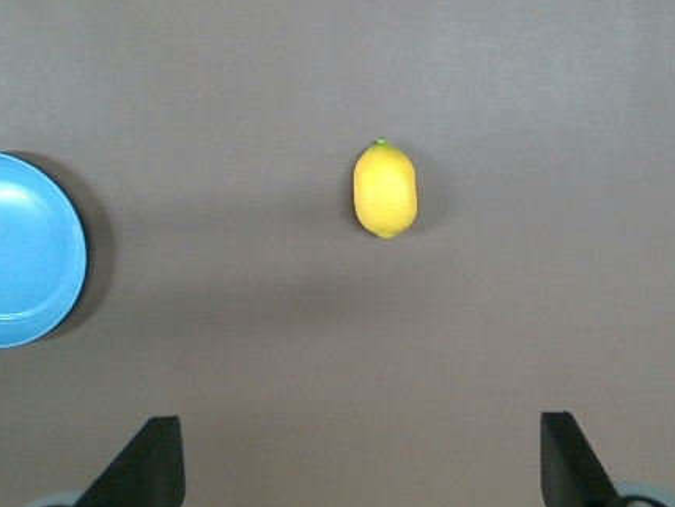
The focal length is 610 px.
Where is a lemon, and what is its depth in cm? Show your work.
Position in the image: (384, 170)
Endpoints: (385, 139), (385, 236)
Apparent size = 236 - 139 = 97 px
Real size ≈ 9.2 cm
Distance from the camera = focal length × real size / apparent size = 610 × 9.2 / 97 = 57.9 cm
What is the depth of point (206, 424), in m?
0.64
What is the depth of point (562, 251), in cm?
61.1
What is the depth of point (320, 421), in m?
0.64
